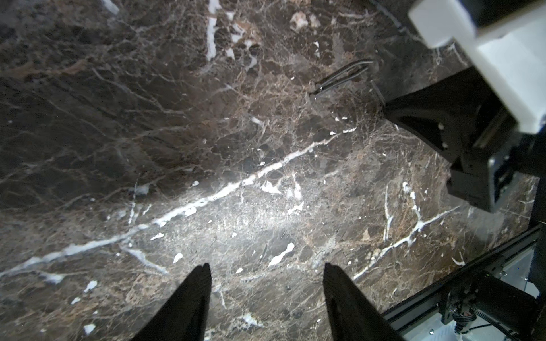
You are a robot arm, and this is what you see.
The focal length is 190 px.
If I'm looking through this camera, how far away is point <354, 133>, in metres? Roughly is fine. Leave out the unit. 0.20
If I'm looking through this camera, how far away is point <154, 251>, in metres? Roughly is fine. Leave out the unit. 0.14
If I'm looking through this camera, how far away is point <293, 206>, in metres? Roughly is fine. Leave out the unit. 0.18
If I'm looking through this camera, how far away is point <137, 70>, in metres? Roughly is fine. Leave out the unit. 0.12
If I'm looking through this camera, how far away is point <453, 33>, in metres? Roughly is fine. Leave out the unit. 0.10
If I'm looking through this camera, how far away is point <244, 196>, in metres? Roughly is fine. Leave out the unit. 0.16
